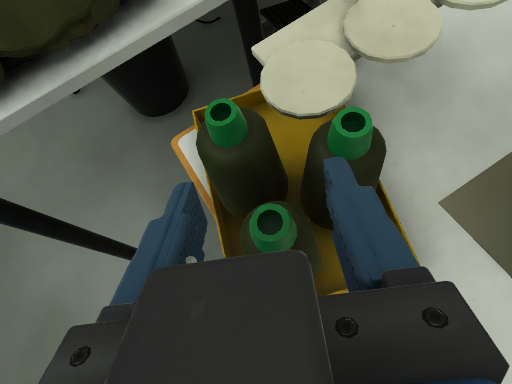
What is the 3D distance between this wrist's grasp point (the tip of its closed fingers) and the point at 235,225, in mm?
200

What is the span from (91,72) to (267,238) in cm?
38.4

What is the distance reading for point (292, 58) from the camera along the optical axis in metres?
0.30

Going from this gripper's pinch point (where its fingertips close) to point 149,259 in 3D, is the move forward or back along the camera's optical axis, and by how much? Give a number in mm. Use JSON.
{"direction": "back", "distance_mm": 50}

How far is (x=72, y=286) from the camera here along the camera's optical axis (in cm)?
117.3

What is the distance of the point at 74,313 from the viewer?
113.2 centimetres

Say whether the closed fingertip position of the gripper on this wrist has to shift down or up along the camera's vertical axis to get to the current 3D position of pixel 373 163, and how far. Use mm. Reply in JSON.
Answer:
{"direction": "up", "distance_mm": 21}

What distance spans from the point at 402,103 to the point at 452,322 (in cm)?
37.6

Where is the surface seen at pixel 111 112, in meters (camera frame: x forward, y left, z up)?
(1.466, 0.700, 0.385)

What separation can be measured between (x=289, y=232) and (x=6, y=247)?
1557 mm

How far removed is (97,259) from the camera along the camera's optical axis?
3.928 ft

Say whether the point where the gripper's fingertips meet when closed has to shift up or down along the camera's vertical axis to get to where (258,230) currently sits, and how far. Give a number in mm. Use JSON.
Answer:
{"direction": "down", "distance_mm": 22}

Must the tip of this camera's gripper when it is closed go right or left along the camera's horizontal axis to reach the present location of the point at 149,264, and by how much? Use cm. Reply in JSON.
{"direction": "left", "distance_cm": 4.0}

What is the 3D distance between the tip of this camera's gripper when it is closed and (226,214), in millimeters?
206

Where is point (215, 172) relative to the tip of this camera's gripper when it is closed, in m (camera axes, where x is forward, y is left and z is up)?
(0.088, 0.036, 0.016)

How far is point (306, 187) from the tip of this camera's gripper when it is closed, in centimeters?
12.4

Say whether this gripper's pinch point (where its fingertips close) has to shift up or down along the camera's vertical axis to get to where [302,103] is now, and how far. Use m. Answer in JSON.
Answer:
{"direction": "up", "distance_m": 0.081}

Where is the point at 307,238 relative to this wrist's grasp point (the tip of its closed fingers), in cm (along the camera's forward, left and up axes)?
(4.5, -3.2, -3.1)

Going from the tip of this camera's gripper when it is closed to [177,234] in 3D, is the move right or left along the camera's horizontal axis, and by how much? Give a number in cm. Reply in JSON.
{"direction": "left", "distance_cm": 3.4}

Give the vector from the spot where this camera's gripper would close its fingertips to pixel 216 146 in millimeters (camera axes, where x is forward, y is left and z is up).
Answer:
(77, 34, 36)
